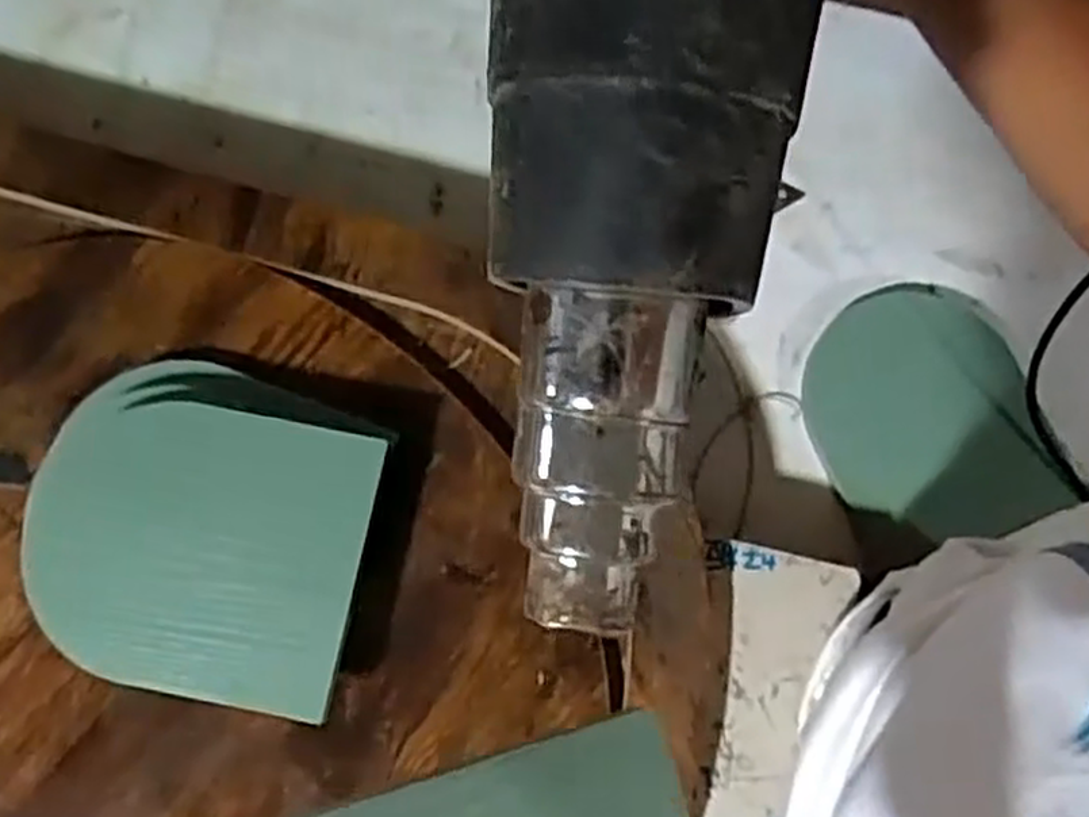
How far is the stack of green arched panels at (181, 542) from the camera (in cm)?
54.5
